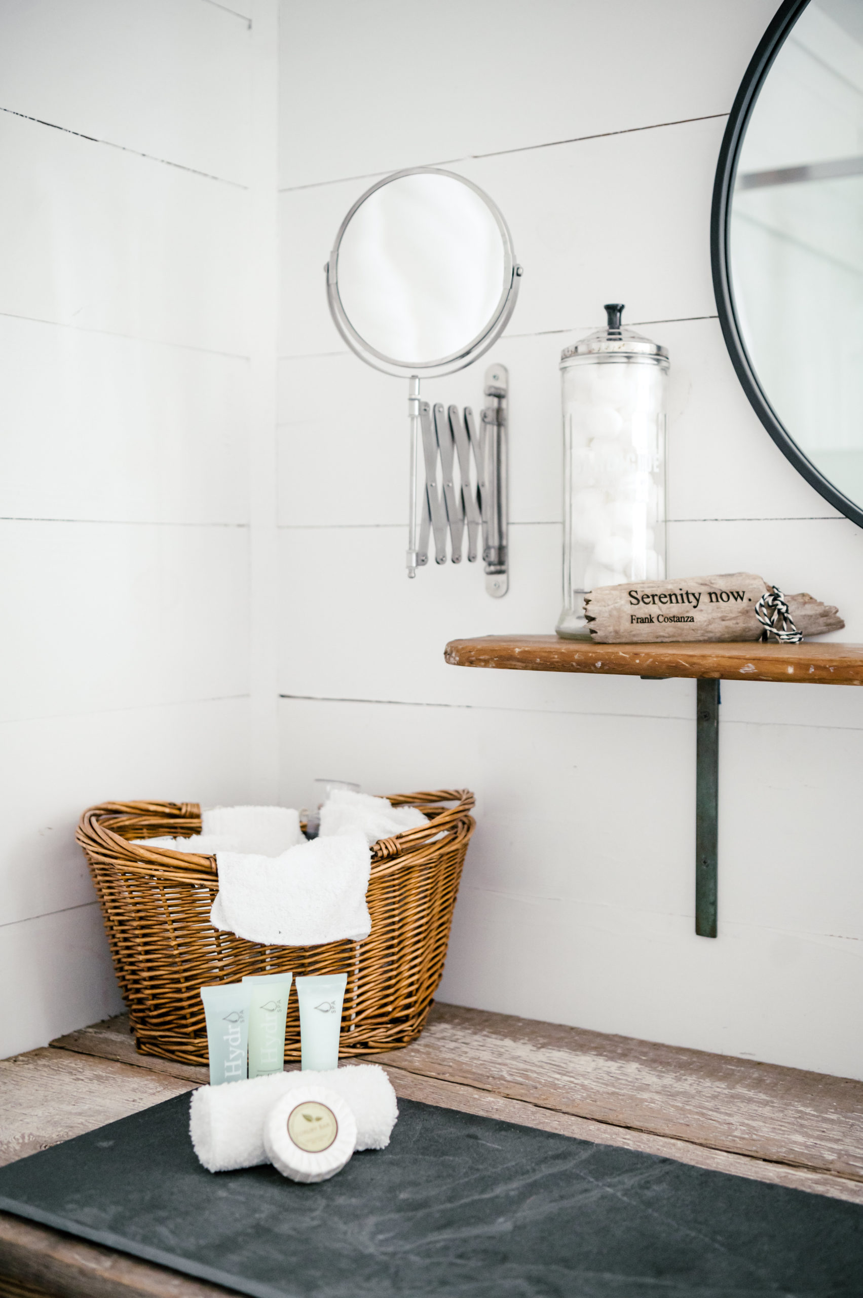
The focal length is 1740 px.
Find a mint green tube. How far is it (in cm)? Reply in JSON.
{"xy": [267, 1022], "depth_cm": 124.0}
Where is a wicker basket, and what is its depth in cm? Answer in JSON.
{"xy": [205, 953], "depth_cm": 132.0}
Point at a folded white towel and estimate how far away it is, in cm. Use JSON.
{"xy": [255, 1100], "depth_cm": 118.0}
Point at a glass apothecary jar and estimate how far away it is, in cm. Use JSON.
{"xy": [611, 464], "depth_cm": 131.3}
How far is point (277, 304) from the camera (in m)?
1.60
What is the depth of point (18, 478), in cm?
138.9
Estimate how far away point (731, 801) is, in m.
1.38
